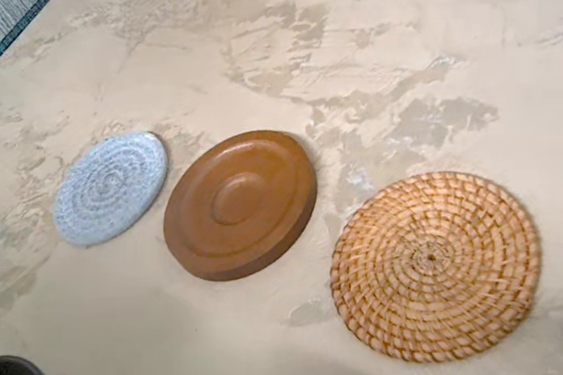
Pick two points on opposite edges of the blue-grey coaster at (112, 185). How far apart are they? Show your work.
Real size ≈ 10.4 cm
Opposite edges: (62, 236), (159, 139)
Apparent size = √((159 − 62)² + (236 − 139)²) = 137 px
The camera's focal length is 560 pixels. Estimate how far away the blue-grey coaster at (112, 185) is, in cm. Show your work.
Depth = focal length × real size ÷ apparent size = 560 × 10.4 ÷ 137 = 42.5 cm
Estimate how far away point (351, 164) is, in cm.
36.3
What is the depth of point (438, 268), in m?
0.290
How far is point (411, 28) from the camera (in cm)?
41.5
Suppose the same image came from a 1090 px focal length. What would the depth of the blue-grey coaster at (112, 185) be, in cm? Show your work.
Depth = focal length × real size ÷ apparent size = 1090 × 10.4 ÷ 137 = 82.7 cm
